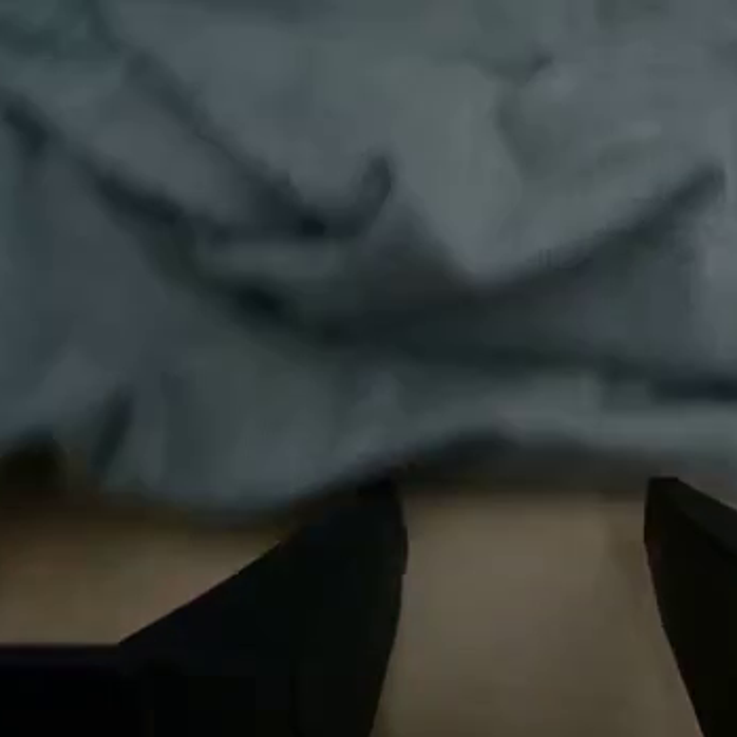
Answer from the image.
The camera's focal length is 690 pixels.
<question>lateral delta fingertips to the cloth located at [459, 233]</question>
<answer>Close to 0.4 inches left.</answer>
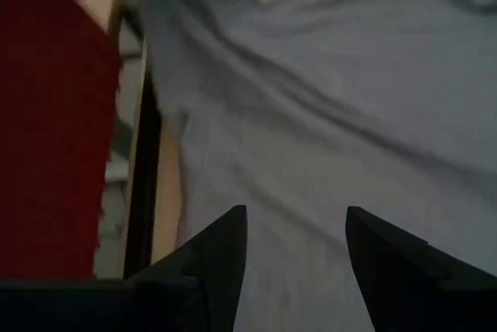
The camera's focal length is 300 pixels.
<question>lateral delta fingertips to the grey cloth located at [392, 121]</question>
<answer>Close to 4.8 inches right.</answer>
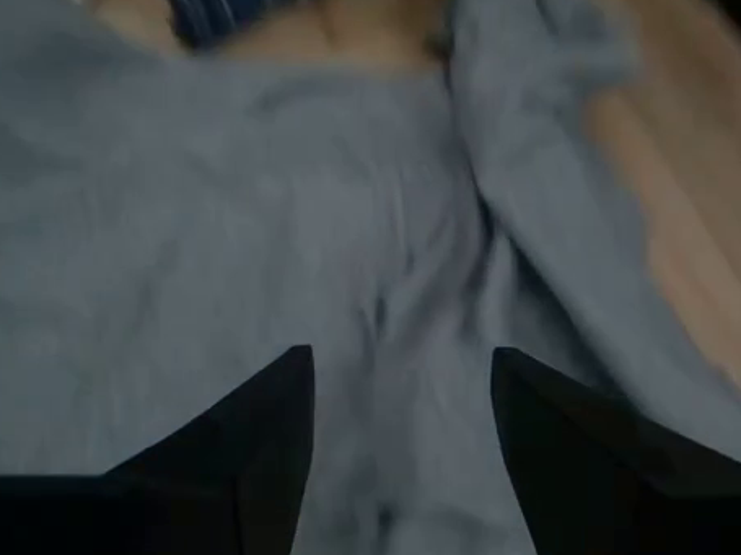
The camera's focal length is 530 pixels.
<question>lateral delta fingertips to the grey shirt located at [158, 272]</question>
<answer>Close to 4.2 inches left.</answer>
